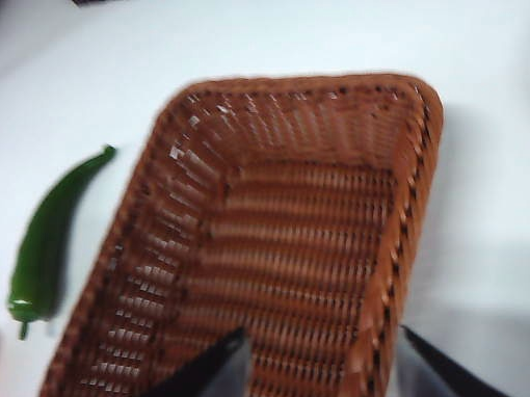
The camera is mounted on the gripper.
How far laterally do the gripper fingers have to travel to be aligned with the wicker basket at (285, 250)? left: 2.6 centimeters
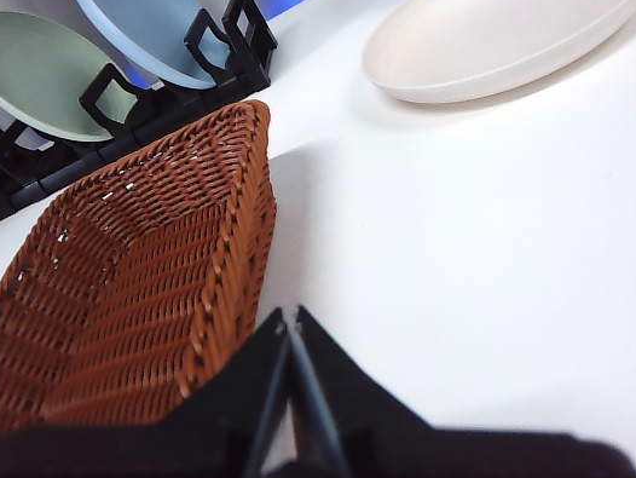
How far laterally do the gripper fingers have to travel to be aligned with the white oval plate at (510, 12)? right: 16.3 centimeters
